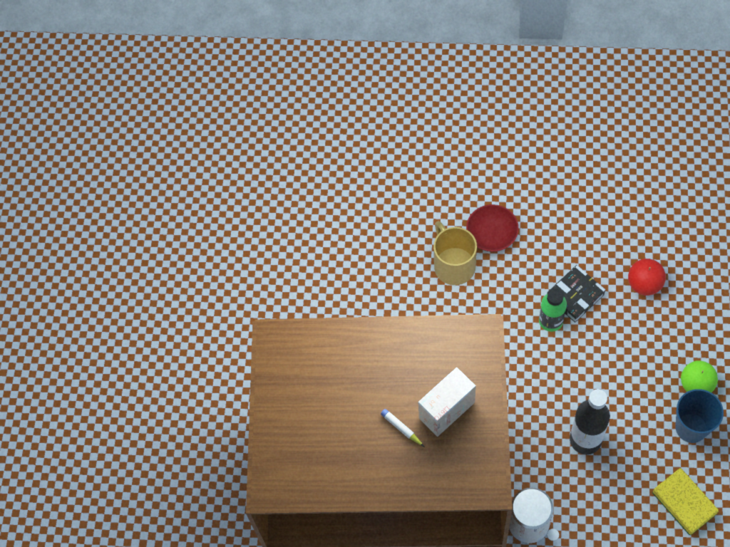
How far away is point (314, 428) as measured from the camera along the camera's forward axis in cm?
214.9

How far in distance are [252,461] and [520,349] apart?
728 mm

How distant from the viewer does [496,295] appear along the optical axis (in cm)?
271.7

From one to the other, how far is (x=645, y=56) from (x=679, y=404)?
81.0 centimetres

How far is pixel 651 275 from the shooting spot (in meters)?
2.648

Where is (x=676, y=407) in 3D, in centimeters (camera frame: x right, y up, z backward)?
(56.1, -24.0, -250.4)

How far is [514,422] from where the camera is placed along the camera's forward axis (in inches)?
102.67

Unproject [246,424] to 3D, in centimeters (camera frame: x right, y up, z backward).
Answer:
(-22.4, -28.6, -263.3)

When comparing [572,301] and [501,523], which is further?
[572,301]

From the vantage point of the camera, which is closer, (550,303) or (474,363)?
(474,363)

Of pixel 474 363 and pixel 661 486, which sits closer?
pixel 474 363

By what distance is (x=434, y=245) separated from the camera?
2668 mm

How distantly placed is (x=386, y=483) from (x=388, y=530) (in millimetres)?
223

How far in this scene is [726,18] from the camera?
3.688 metres

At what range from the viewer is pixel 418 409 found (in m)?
2.153

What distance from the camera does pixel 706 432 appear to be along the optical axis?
2481mm

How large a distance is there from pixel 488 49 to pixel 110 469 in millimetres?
1174
